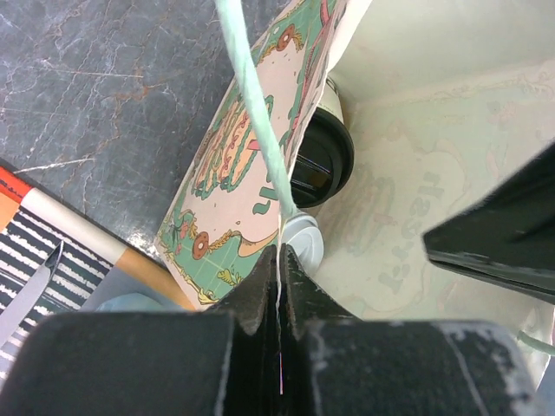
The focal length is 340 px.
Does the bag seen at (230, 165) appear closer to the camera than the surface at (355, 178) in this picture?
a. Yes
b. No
a. Yes
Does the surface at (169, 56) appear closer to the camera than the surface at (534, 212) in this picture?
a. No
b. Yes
a. No
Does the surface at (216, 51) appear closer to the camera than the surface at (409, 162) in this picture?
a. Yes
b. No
b. No
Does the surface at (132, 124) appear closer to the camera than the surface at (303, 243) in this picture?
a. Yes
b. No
b. No
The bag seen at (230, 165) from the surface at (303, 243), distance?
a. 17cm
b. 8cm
b. 8cm
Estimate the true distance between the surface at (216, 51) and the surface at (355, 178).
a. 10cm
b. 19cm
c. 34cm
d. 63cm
b. 19cm
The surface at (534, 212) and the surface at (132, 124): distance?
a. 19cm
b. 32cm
b. 32cm
